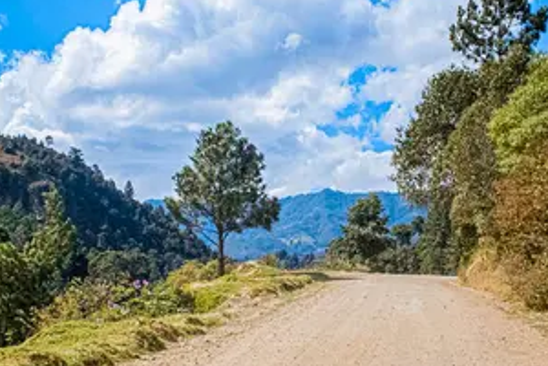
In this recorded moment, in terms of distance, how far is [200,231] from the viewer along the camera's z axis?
40716 millimetres

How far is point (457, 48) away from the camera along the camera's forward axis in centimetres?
4372

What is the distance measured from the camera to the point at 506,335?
12729 millimetres

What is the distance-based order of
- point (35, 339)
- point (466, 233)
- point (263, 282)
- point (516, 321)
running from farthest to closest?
1. point (466, 233)
2. point (263, 282)
3. point (516, 321)
4. point (35, 339)

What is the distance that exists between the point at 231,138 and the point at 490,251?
63.8 ft

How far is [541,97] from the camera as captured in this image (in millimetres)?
22881

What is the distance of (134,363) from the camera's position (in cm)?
948

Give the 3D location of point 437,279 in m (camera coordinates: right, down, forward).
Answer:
(9.23, 5.49, 35.47)

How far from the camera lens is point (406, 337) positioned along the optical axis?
11927mm

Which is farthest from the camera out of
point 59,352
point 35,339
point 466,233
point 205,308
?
point 466,233

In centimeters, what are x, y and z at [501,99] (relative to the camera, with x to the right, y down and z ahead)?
(1187, -429, 3361)

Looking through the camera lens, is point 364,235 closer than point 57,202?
No

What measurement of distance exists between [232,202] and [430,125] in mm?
14408

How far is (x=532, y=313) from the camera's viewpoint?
659 inches

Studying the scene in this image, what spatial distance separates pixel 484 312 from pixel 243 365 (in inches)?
377

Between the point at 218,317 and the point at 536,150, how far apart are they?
37.9ft

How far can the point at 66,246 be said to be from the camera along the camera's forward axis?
49.4 meters

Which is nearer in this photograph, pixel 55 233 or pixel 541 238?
pixel 541 238

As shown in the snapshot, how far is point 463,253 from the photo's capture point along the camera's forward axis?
111 feet

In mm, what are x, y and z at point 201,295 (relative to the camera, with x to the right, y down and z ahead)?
(-2296, 3567, 19369)

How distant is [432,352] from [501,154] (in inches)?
614

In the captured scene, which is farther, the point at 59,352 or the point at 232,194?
the point at 232,194

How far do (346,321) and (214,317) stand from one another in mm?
3074
